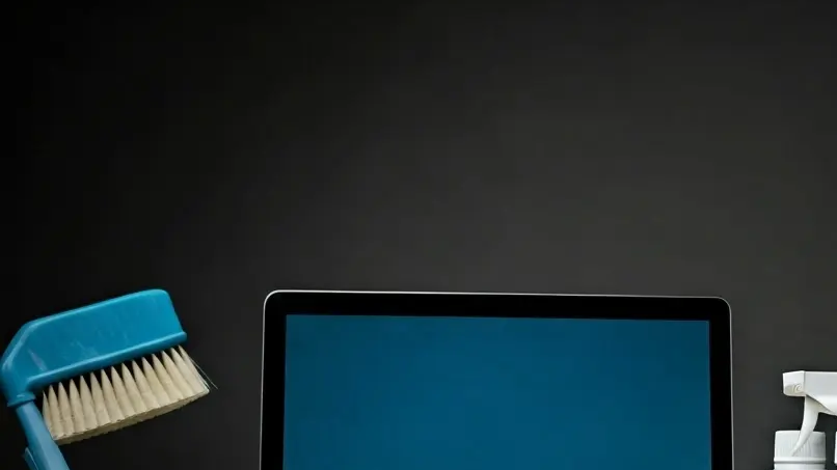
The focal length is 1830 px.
Depth to the computer monitor, please. No need to be exact.
approx. 1.7 m
